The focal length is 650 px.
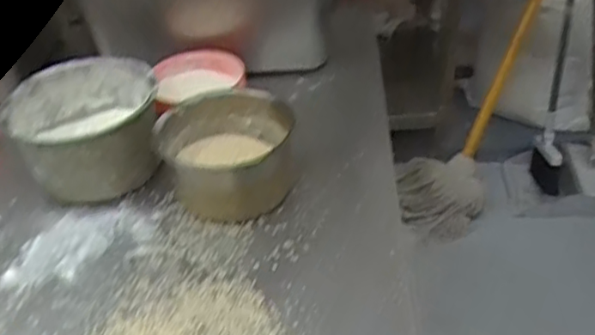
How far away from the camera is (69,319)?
0.534m

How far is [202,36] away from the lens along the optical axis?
831mm

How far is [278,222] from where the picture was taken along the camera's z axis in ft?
2.013

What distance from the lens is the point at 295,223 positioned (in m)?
0.606

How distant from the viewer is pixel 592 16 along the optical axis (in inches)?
53.44

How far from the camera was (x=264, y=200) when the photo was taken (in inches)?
24.21

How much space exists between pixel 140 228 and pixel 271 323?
0.179 metres

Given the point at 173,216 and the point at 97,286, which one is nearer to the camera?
the point at 97,286

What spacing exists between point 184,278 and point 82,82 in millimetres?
287

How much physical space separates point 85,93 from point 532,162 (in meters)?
1.320

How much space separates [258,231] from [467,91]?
1.494m

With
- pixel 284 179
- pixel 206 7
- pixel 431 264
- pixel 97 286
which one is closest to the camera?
pixel 97 286

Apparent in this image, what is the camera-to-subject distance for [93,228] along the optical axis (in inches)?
24.54

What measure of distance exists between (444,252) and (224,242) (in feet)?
4.467

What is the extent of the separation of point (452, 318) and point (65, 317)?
1.632 metres

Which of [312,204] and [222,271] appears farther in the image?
[312,204]

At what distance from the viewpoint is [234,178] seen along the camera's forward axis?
0.596 meters

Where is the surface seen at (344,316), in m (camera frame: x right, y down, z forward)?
(0.038, 0.120, 0.520)

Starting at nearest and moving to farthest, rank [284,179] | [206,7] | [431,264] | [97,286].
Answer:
[97,286] < [284,179] < [206,7] < [431,264]

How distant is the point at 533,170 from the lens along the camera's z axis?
1708 millimetres

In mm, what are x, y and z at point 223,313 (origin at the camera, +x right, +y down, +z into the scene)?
(-61, 120, 529)

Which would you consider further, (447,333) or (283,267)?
(447,333)

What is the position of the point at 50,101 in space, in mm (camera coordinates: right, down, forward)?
(-273, -72, 712)
